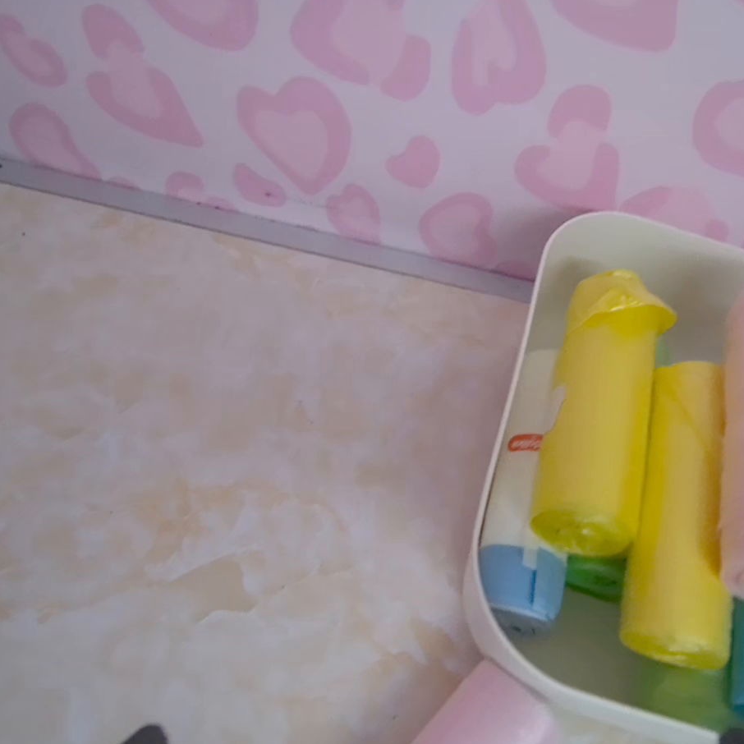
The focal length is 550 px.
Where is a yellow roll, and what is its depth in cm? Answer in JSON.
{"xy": [592, 447], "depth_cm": 24.2}
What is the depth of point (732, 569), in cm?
21.1
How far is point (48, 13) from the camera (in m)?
0.321
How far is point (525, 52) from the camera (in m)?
0.294
